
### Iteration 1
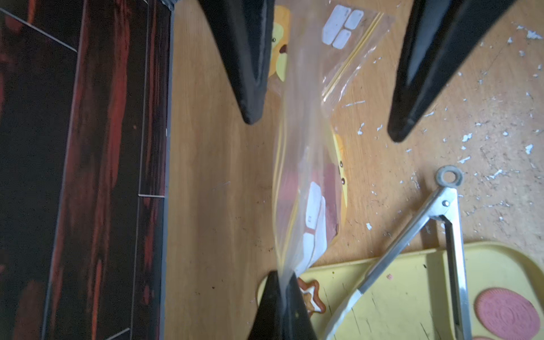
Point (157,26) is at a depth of 0.492 m.
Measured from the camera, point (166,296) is 0.362 m away.
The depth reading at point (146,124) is 0.422 m.
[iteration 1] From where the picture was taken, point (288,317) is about 0.069 m away.

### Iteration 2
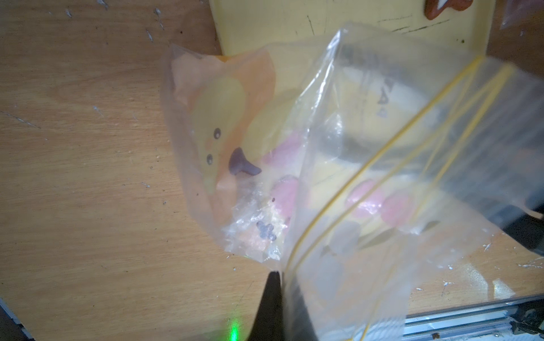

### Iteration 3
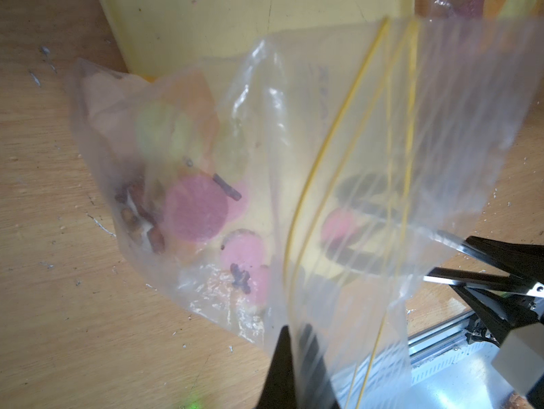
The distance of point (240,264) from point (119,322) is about 0.118 m.
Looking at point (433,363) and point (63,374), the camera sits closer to point (63,374).
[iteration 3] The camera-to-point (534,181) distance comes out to 0.343 m.
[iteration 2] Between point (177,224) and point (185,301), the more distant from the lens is point (185,301).
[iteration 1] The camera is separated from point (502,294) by 0.183 m.
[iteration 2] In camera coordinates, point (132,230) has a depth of 0.202 m.
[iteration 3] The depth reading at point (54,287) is 0.194 m.
